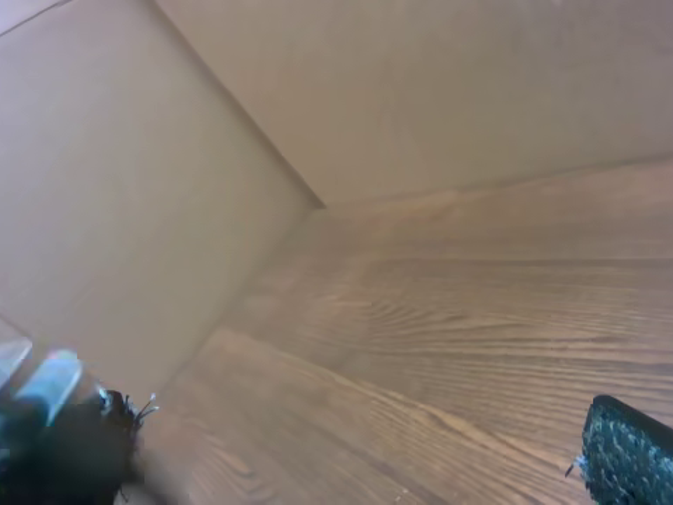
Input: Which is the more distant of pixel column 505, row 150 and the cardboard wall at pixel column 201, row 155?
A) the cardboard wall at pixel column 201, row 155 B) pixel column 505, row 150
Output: A)
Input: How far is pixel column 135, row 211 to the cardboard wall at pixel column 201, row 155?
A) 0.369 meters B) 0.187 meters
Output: B)
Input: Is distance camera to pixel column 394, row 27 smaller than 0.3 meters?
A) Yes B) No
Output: B)
